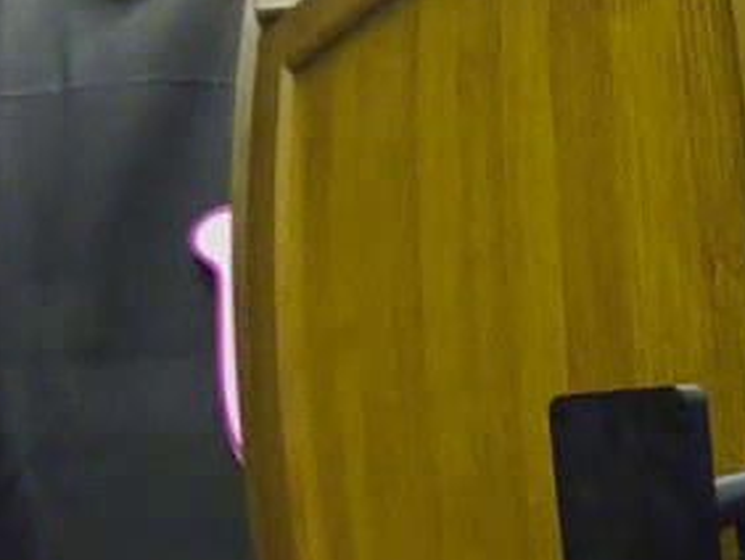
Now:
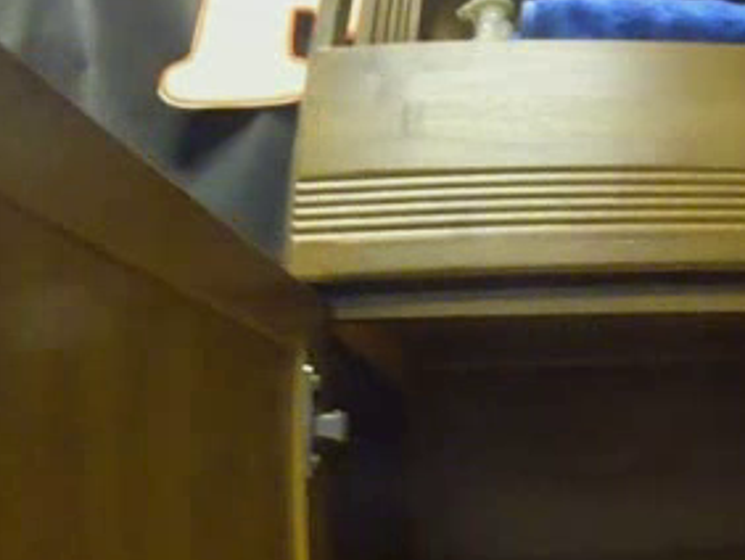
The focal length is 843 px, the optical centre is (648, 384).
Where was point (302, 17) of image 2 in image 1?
out of view
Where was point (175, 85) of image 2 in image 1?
out of view
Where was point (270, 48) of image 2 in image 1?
out of view
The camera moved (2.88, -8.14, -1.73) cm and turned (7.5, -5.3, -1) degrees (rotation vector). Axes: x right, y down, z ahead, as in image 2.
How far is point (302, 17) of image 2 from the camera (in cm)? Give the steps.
Same point in image 1: out of view, so can't triangulate
Estimated depth ≈ 72.5 cm
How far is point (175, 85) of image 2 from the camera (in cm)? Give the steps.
Same point in image 1: out of view, so can't triangulate
Estimated depth ≈ 68.0 cm
